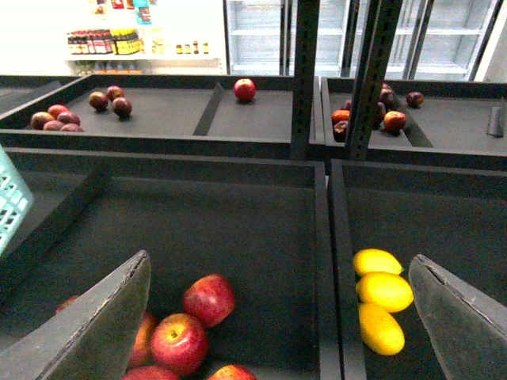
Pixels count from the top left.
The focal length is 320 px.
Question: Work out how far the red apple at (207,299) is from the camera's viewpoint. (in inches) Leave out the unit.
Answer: 19.4

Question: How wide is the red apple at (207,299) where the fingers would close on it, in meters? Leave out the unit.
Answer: 0.076

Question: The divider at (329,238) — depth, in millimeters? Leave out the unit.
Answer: 612

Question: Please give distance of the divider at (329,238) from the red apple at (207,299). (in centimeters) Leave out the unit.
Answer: 26.1

